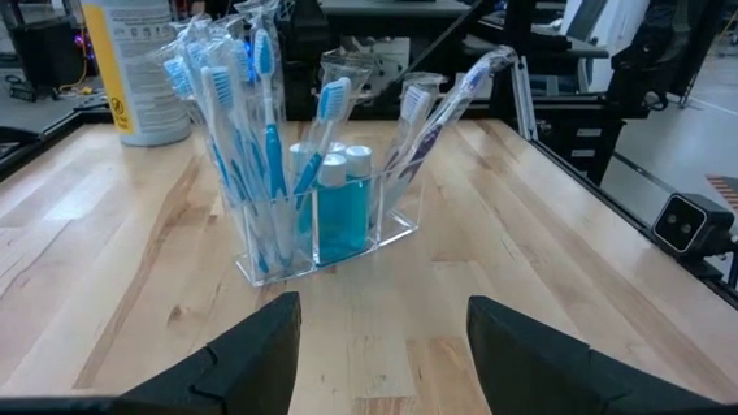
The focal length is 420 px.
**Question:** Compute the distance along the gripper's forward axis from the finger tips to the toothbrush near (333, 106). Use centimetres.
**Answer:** 18.6 cm

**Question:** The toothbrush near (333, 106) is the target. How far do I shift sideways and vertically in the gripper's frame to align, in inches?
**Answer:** Left by 0.8 in / up by 1.7 in

